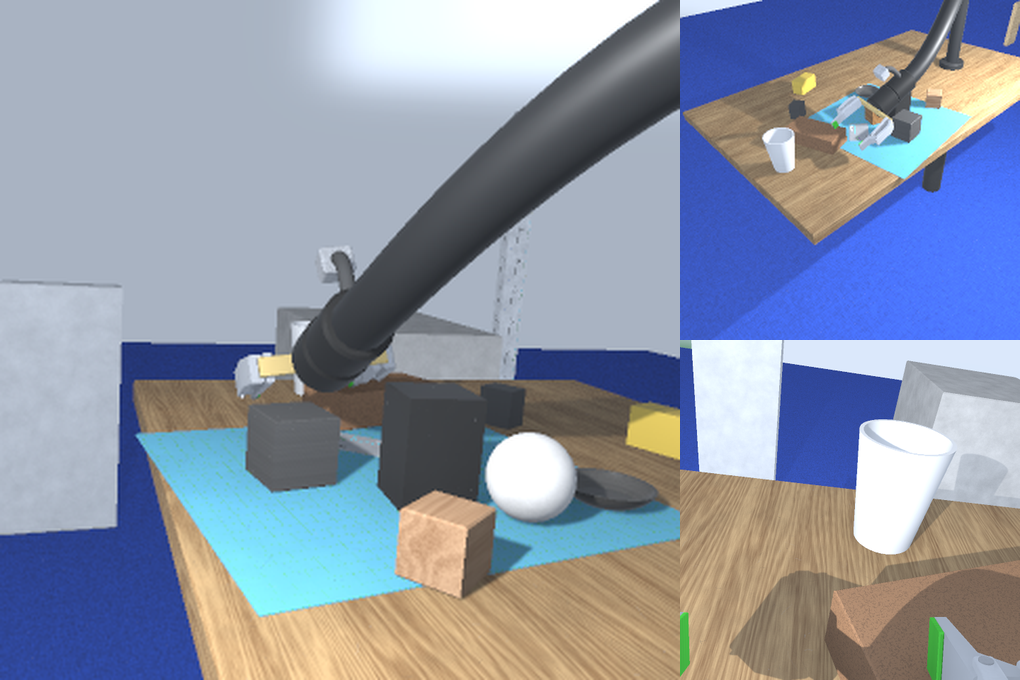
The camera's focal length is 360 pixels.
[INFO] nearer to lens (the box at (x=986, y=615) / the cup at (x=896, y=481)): The box.
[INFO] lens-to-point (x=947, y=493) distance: 1288 millimetres.
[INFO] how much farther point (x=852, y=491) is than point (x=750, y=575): 127 millimetres.
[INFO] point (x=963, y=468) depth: 1240 millimetres.
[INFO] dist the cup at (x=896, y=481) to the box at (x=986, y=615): 101 millimetres.
